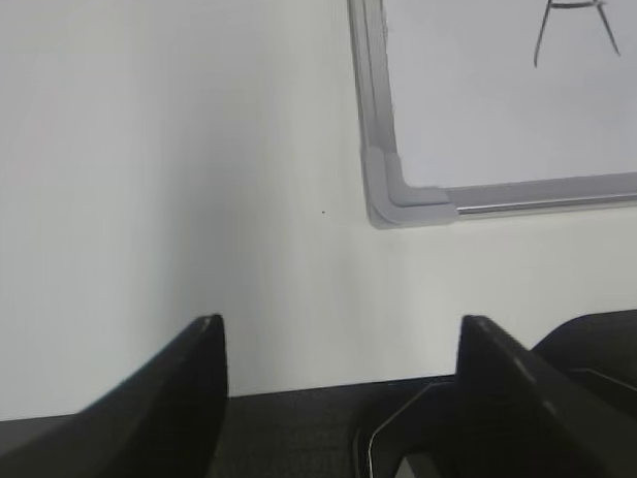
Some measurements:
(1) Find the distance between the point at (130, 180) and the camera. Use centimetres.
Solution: 30.0
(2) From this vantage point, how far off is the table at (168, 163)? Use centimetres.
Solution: 30.1
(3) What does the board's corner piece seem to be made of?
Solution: Grey plastic
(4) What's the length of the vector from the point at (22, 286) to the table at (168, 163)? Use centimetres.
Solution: 10.7
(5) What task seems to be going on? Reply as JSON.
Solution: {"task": "possibly drawing on or wiping a whiteboard"}
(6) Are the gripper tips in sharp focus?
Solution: No, the dark gripper tips at the bottom look blurry.
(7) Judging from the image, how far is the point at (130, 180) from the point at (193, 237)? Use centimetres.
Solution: 5.2
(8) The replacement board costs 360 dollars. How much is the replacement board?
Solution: The replacement board costs 360 dollars.
